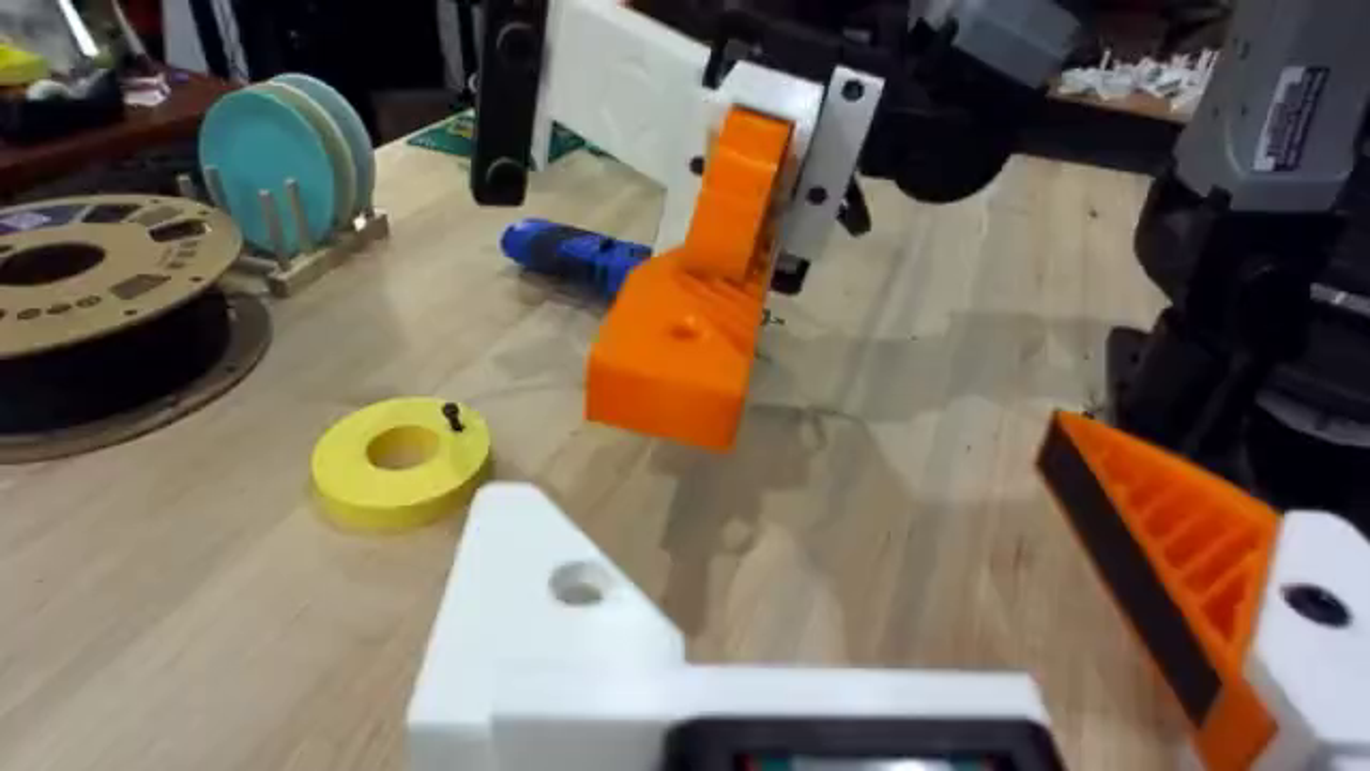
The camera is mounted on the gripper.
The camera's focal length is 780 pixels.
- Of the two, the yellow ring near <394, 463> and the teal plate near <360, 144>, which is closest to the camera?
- The yellow ring
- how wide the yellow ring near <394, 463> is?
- 8.8 cm
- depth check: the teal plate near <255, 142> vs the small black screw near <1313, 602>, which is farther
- The teal plate
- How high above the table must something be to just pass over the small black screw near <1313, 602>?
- 17.7 cm
